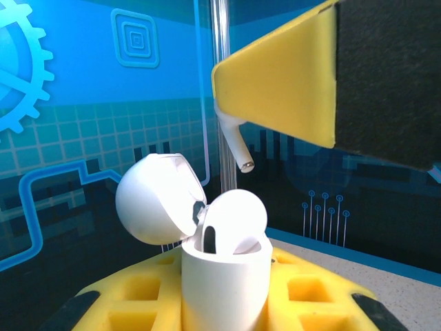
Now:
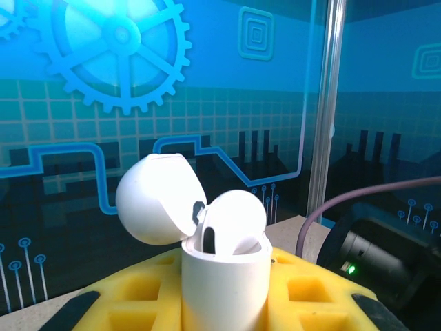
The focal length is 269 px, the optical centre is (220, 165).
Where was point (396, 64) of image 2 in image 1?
hidden
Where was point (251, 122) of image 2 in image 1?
[146, 136]
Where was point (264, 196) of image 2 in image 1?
hidden
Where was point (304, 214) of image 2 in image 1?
hidden
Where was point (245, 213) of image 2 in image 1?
on the gripper
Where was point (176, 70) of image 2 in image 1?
[35, 87]
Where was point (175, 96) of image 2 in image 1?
[40, 119]
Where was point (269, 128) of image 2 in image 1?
[168, 140]
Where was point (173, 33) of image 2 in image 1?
[22, 41]
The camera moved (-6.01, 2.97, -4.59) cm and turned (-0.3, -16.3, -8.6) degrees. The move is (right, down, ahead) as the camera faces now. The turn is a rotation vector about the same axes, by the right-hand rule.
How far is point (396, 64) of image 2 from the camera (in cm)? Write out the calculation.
Match in image 1: hidden, so can't triangulate
Estimated depth ≈ 67.7 cm
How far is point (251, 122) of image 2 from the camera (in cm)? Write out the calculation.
Match in image 1: (146, 136)
Lens distortion: small
Corrected for the turn = (146, 136) rotated by (0.3, 16.3, 8.6) degrees = (229, 131)
Parallax in x = 229 − 251 = -22 px
Pixels from centre = 229 − 220 = 9 px
Depth = (focal length × move right − pixels from centre × move ahead) / parallax = (269 × (-6.01) − 9 × (-4.59)) / (-22) = (-1616.69 − (-41.31)) / (-22) = -1575.38 / (-22) = 71.6 cm
